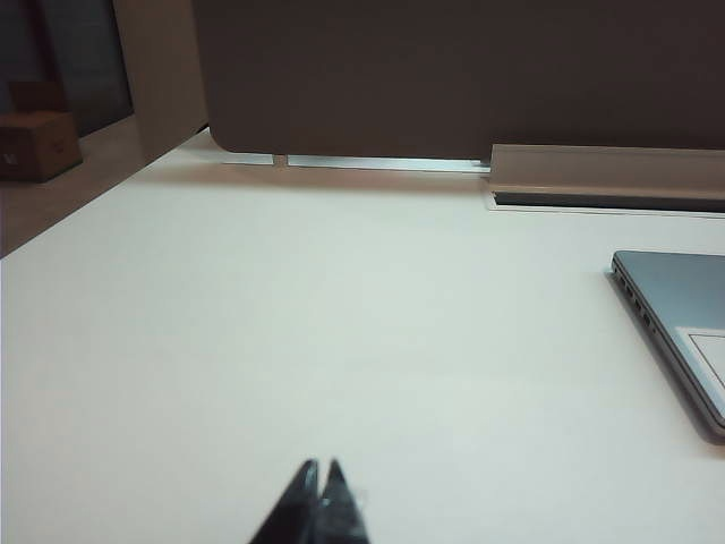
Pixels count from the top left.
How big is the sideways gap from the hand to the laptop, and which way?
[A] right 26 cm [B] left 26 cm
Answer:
A
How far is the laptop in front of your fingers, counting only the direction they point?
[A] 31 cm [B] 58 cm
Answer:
A
